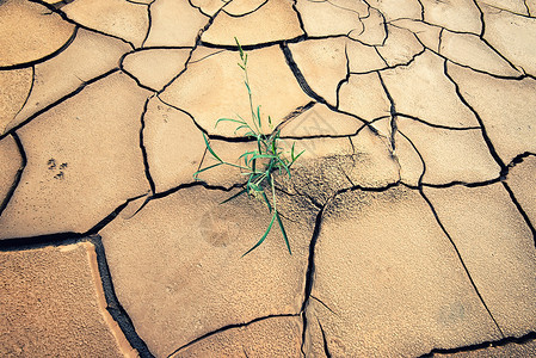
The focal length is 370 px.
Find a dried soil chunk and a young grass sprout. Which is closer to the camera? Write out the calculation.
Dried soil chunk: at (234, 92), depth: about 54.1 cm
Young grass sprout: at (258, 160), depth: about 47.7 cm
Compare the depths: 47.7 < 54.1
Answer: young grass sprout
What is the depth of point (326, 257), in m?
0.42
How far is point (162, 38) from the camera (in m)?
0.59
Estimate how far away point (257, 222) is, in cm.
43.0
